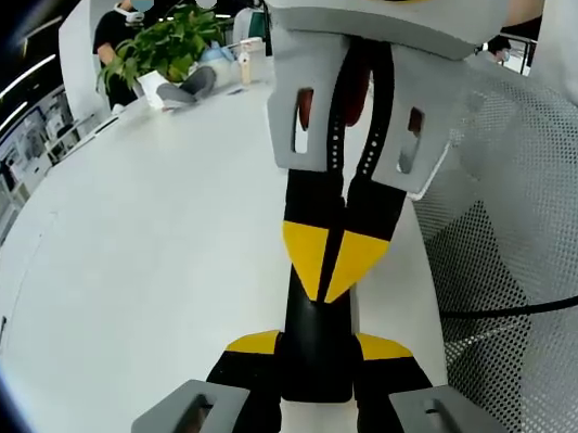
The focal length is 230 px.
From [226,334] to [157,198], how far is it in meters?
0.186

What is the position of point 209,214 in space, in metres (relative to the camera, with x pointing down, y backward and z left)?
(-0.002, -0.208, 0.075)

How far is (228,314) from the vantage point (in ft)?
0.457

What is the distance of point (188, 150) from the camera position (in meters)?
0.315

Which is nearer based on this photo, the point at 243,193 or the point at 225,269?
the point at 225,269

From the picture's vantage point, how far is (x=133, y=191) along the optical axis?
260 mm

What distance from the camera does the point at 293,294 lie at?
0.131 m

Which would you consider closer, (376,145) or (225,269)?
(376,145)

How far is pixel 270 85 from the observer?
555 millimetres

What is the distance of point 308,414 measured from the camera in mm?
90

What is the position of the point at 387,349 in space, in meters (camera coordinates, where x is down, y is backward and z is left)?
(0.055, -0.077, -0.039)

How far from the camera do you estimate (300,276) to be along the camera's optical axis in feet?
0.363

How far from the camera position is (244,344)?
8.6cm

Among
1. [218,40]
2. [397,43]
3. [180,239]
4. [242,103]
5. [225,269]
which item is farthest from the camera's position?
[218,40]

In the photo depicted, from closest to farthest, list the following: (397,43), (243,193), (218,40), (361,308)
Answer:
(397,43) < (361,308) < (243,193) < (218,40)

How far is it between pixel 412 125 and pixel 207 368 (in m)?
0.170

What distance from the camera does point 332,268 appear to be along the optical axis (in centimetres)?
10.9

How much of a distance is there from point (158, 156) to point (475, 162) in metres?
0.425

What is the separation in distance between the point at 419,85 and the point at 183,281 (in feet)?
0.620

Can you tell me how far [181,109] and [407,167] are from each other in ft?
1.956

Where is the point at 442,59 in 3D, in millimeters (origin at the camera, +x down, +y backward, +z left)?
(-62, -58, -56)

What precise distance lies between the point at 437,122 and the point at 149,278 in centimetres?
21.9

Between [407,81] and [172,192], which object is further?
[172,192]
